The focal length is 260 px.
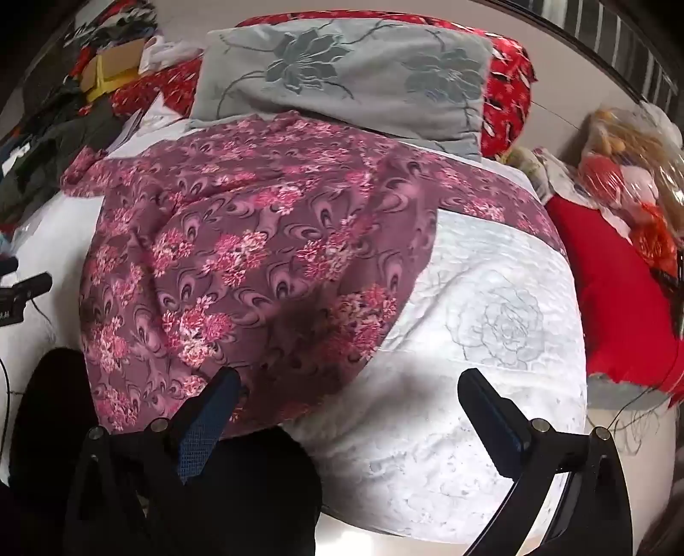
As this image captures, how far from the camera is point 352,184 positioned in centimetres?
23.0

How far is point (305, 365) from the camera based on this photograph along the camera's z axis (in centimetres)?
18.4

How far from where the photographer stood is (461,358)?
196mm

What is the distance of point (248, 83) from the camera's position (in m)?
0.376

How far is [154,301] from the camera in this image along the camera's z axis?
192 mm

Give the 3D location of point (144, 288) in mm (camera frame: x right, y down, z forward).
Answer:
(-180, -3, 183)

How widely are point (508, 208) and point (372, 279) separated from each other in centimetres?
28.1

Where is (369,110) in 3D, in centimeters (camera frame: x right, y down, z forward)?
(4.2, -33.1, 39.6)

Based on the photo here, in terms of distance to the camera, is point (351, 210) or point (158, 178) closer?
point (351, 210)

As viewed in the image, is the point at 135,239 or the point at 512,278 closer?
the point at 135,239

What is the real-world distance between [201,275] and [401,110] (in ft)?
1.394

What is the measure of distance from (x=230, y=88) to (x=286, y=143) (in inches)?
9.26

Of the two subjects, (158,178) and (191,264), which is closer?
(191,264)

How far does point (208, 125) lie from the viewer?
444 millimetres

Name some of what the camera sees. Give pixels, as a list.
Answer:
- red cloth (615, 273)
- plastic-wrapped toy (620, 171)

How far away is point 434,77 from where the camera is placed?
33.5 cm

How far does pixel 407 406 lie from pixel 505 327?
0.119 metres

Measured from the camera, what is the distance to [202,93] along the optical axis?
0.393m
